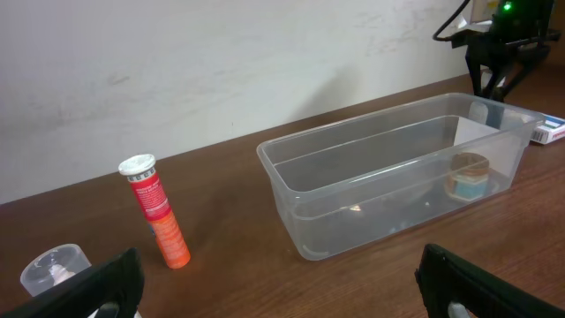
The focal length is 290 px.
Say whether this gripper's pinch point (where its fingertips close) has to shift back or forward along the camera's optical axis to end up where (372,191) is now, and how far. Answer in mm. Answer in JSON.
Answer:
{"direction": "forward", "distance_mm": 192}

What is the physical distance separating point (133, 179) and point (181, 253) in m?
0.109

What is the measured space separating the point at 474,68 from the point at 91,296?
21.11 inches

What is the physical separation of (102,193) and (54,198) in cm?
10.4

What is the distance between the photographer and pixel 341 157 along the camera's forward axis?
1.326ft

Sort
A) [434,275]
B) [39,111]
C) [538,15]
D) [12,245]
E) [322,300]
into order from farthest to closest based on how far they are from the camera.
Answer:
[39,111], [12,245], [538,15], [322,300], [434,275]

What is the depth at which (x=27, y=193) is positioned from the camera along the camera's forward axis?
1.822 feet

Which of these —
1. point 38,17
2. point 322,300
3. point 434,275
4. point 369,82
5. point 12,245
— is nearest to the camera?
point 434,275

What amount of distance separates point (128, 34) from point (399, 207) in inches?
20.85

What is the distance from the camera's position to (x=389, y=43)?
717 mm

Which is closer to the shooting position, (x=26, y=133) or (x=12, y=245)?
(x=12, y=245)

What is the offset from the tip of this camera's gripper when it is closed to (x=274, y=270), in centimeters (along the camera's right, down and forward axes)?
(-0.9, 8.7, 21.7)

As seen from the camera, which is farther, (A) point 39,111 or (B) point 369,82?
(B) point 369,82

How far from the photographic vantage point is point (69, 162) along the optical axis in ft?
1.841

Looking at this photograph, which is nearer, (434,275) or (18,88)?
(434,275)

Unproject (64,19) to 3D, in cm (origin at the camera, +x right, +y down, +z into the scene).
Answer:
(-36.3, -23.3, 47.1)

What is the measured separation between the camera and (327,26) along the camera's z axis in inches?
25.17

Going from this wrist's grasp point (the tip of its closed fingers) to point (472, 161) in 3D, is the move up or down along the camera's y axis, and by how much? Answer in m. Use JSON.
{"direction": "up", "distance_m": 0.032}

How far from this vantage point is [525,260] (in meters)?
0.278

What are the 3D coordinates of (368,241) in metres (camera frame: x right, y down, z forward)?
(0.097, 0.093, 0.324)

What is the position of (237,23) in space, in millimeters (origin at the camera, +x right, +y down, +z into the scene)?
(-92, -272, 569)

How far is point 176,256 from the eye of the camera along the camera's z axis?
0.327 m

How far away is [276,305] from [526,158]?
42.4 centimetres

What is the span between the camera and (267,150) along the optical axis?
1.187 feet

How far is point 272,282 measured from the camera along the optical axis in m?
0.300

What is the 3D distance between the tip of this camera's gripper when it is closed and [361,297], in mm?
214

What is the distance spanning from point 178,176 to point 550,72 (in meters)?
0.947
